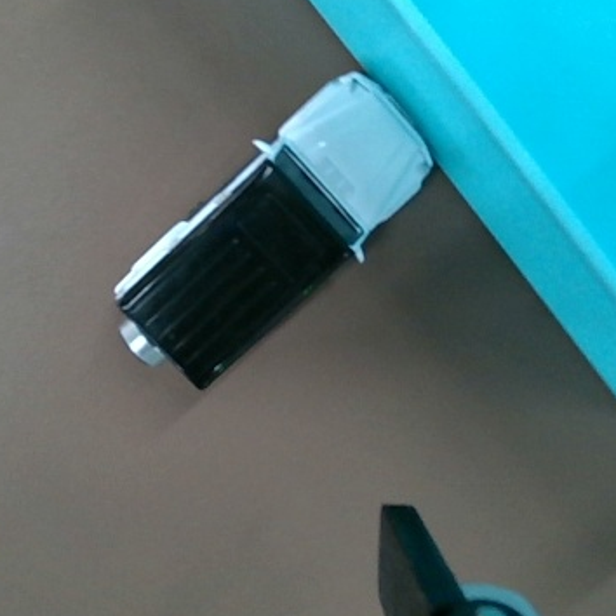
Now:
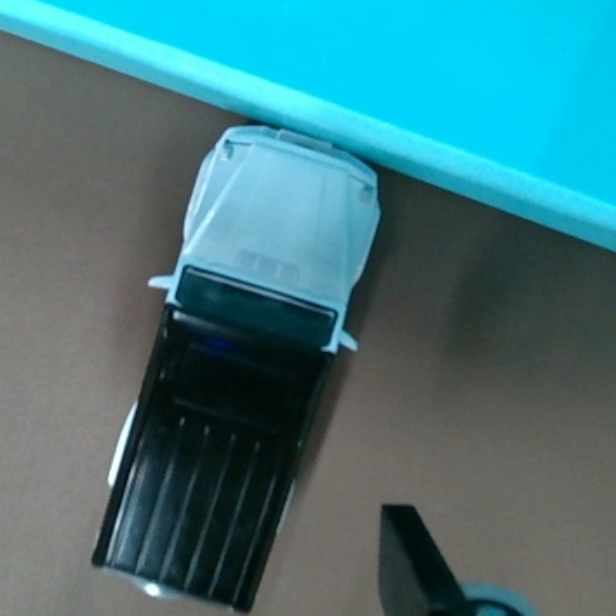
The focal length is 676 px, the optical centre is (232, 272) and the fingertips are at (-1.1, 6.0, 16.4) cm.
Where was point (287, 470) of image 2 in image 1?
[281, 309]
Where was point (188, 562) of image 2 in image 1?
[183, 335]
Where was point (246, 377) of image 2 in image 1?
[290, 236]
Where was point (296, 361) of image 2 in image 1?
[330, 242]
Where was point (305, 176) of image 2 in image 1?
[392, 133]
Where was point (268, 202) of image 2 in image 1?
[360, 135]
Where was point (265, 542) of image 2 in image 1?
[240, 347]
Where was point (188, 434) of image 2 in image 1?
[234, 251]
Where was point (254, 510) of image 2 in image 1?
[246, 323]
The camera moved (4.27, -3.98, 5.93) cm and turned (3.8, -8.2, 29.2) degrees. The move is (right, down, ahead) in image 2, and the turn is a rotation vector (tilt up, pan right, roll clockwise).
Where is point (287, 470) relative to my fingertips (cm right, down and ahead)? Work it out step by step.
In image 1: (281, 309)
Lens distortion: small
Without the rotation = (281, 309) rotated by (-3.8, 8.2, -29.2) degrees = (400, 300)
Shift in y = 300 - 470 = -170 px
Pixels from centre = 300 - 272 = 28 px
Depth = (focal length * move down - pixels from centre * move ahead) / shift = (676 * (-3.98) - 28 * 5.93) / (-170) = (-2690.48 - 166.04) / (-170) = -2856.52 / (-170) = 16.8 cm
Right of the camera = (x - centre x) * depth / focal length = (287 - 232) * 16.8 / 676 = 1.4 cm
Down from the camera = (y - centre y) * depth / focal length = (470 - 272) * 16.8 / 676 = 4.9 cm
From the fingertips = (right, down, depth) - fingertips = (1.4, 4.9, 16.8) - (-1.1, 6.0, 16.4) = (2.5, -1.1, 0.4) cm
Would closing now pinch that exact spot? maybe
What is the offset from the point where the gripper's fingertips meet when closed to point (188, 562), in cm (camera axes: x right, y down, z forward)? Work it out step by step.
In image 1: (183, 335)
Lens distortion: small
Without the rotation = (183, 335) rotated by (-3.8, 8.2, -29.2) degrees = (325, 371)
Shift in y = 371 - 562 = -191 px
Pixels from centre = 371 - 272 = 99 px
Depth = (focal length * move down - pixels from centre * move ahead) / shift = (676 * (-3.98) - 99 * 5.93) / (-191) = (-2690.48 - 587.07) / (-191) = -3277.55 / (-191) = 17.2 cm
Right of the camera = (x - centre x) * depth / focal length = (188 - 232) * 17.2 / 676 = -1.1 cm
Down from the camera = (y - centre y) * depth / focal length = (562 - 272) * 17.2 / 676 = 7.4 cm
From the fingertips = (right, down, depth) - fingertips = (-1.1, 7.4, 17.2) - (-1.1, 6.0, 16.4) = (0.0, 1.4, 0.8) cm
Would closing now pinch that exact spot? maybe
